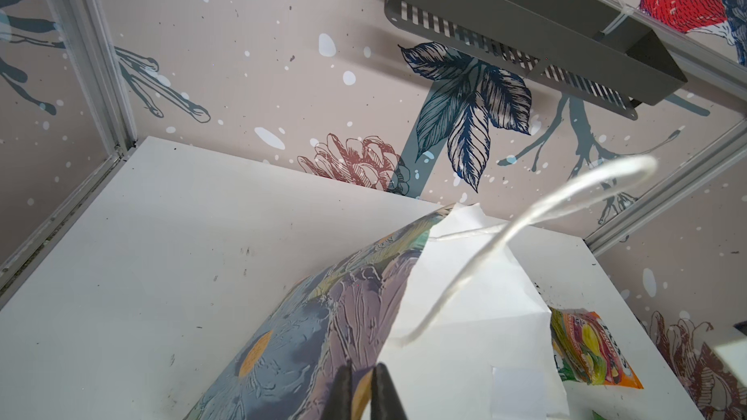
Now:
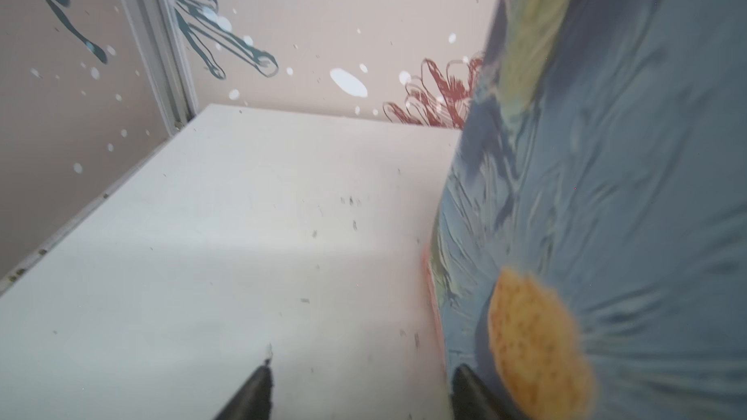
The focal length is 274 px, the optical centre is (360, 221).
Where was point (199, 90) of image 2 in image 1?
[138, 121]
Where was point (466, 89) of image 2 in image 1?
[360, 157]
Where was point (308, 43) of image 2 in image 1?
[236, 106]
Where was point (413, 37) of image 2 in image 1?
[320, 118]
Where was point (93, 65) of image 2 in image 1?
[45, 119]
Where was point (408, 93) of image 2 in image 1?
[317, 152]
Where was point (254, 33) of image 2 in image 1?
[190, 91]
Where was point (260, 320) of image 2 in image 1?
[169, 339]
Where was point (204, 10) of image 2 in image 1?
[146, 68]
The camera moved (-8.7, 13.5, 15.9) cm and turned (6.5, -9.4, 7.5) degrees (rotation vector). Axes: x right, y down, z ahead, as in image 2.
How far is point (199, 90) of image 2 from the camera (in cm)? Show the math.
Match in image 1: (138, 121)
Lens distortion: small, but non-square pixels can throw off triangulation
Depth by eye ≈ 44.6 cm
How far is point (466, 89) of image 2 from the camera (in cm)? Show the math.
Match in image 1: (360, 157)
Lens distortion: small, but non-square pixels can throw off triangulation
Depth by eye ≈ 45.3 cm
